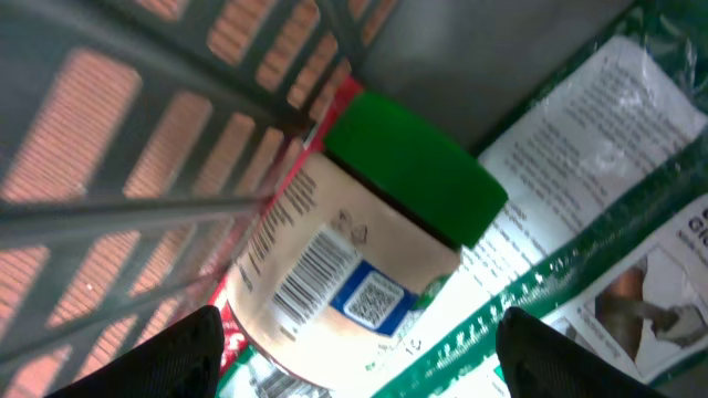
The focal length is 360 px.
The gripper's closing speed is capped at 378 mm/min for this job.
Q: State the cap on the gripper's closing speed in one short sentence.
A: The gripper's closing speed is capped at 378 mm/min.
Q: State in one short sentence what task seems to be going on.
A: The gripper seems to be picking up or placing a jar among packaged goods in a crate.
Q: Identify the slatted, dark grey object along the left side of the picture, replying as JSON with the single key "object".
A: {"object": "plastic crate or basket"}
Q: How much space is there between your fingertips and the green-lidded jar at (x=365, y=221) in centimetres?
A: 2.8
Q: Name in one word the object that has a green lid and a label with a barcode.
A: Jar
